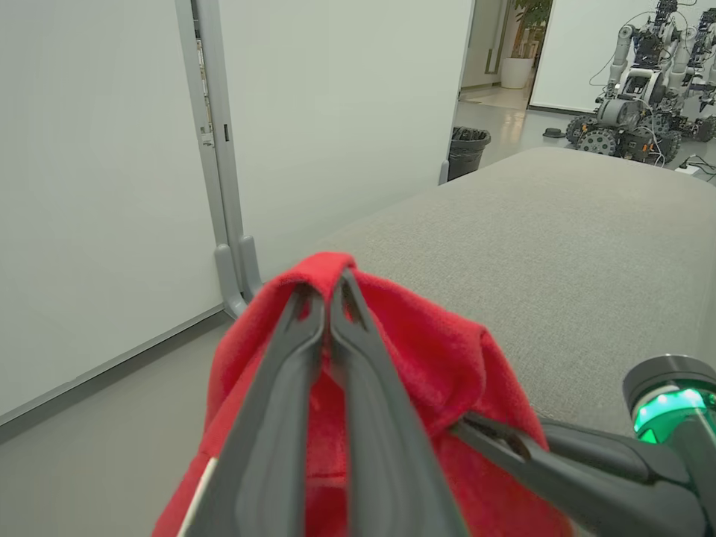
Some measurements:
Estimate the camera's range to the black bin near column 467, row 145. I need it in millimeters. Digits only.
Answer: 1491
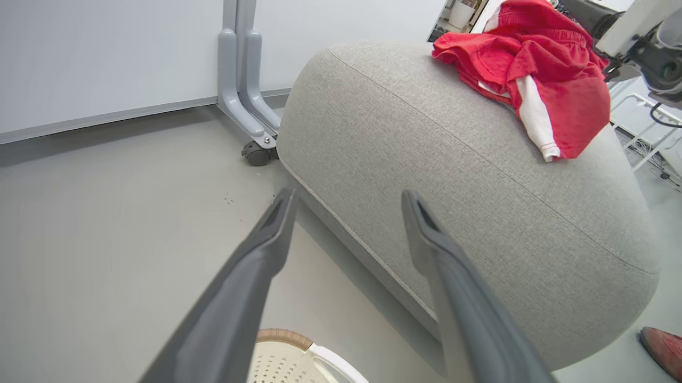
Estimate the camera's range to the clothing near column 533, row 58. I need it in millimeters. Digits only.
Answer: 325
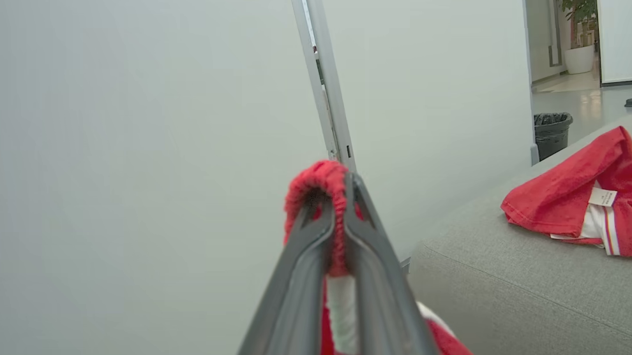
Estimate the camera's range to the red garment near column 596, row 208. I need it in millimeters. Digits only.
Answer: 432
